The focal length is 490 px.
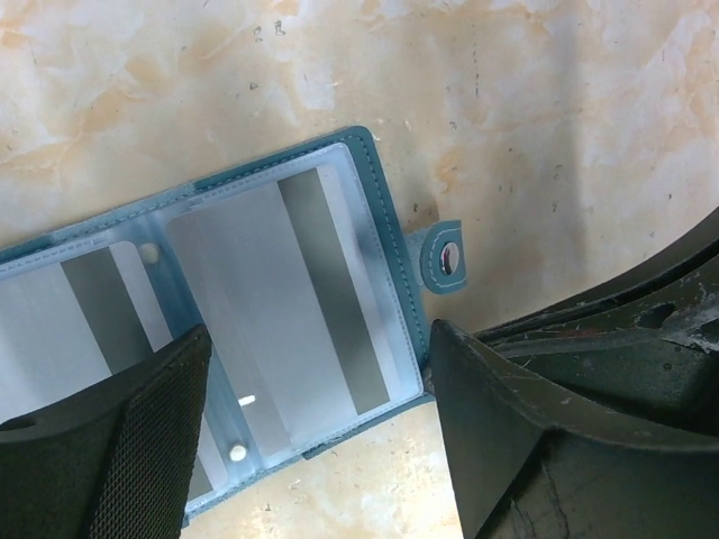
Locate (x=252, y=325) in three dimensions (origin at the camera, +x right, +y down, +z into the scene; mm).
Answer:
(-34, 18, 153)

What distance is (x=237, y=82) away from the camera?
0.14 m

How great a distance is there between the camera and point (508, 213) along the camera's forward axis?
18.8 centimetres

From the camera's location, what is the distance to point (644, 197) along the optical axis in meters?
0.21

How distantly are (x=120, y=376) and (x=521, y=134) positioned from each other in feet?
0.52

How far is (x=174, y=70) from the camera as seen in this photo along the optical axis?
0.448ft

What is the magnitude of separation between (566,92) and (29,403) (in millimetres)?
212

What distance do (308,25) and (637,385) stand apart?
0.465 feet

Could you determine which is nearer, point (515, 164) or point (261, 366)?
point (261, 366)

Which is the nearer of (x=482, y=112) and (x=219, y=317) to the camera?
(x=219, y=317)

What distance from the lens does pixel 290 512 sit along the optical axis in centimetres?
17.8

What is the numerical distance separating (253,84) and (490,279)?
0.11m

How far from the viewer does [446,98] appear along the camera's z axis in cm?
17.0

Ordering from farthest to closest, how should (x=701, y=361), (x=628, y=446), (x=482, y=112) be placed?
(x=482, y=112) → (x=701, y=361) → (x=628, y=446)

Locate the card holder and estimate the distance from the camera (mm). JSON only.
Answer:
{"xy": [289, 253], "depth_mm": 153}

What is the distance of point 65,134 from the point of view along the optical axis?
0.423 ft

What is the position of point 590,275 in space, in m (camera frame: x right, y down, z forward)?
(0.096, 0.003, 0.209)

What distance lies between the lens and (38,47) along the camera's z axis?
0.12 metres
